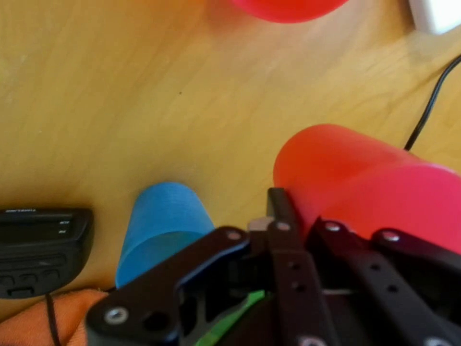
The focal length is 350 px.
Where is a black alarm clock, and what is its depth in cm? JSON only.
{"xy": [13, 251], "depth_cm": 25.1}
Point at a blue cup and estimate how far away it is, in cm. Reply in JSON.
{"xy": [171, 222], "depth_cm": 22.5}
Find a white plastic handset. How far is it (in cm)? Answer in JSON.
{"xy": [440, 15], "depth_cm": 25.7}
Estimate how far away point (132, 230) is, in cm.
24.1
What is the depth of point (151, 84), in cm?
25.8
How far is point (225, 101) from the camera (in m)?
0.276
